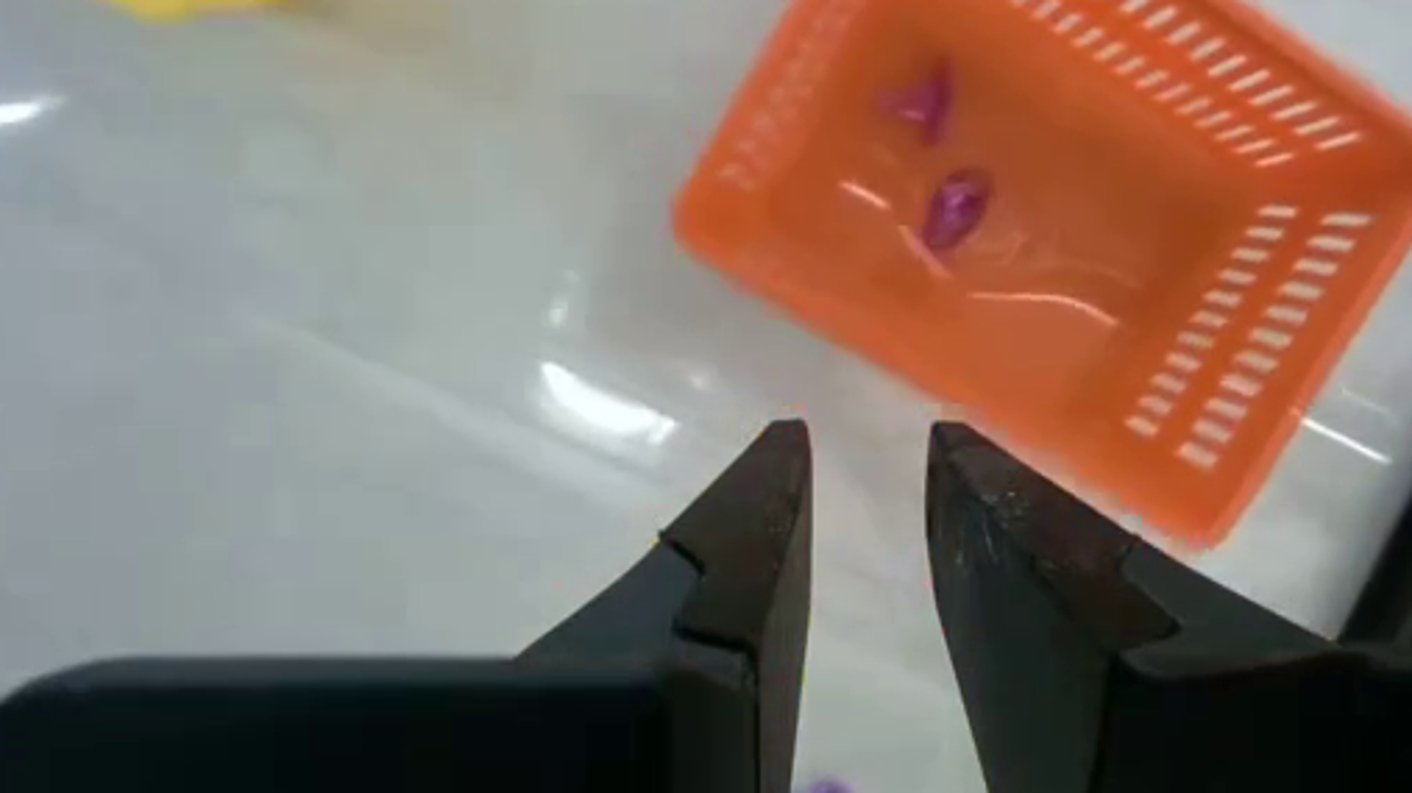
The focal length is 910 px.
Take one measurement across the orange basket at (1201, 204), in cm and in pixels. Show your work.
True size ~ 15.1 cm
Edges: (790, 10), (1338, 352)
Size in pixels = sqrt((1338 - 790)**2 + (352 - 10)**2) = 646 px
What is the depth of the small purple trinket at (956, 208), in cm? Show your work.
True size ~ 2.6 cm
Edges: (934, 252), (976, 169)
Size in pixels = sqrt((976 - 934)**2 + (252 - 169)**2) = 93 px
Distance from the camera = focal length * true size / size in pixels = 910 * 2.6 / 93 = 25.4 cm
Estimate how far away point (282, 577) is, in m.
0.260
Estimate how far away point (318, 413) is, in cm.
25.7
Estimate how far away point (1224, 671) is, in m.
0.053
